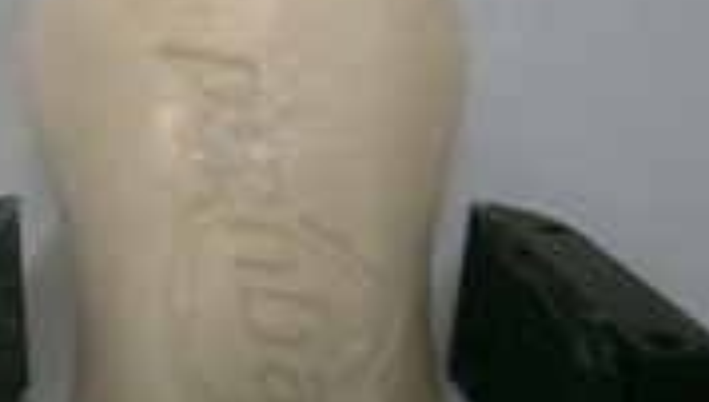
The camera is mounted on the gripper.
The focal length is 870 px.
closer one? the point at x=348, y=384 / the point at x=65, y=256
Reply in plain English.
Looks like the point at x=348, y=384.
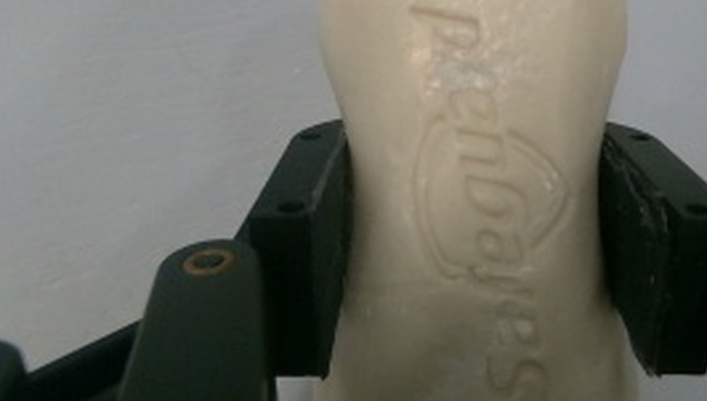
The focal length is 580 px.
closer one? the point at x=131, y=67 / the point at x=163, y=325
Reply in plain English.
Looks like the point at x=163, y=325.
